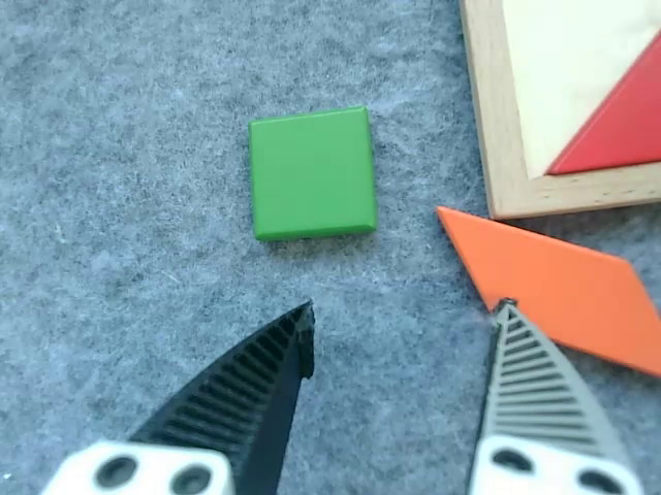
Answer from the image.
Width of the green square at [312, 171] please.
3.4 centimeters

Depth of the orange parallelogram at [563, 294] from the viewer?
11.7 centimeters

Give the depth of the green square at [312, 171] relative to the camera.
12.9 centimeters

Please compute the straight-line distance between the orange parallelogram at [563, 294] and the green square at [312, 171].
7.2 centimeters

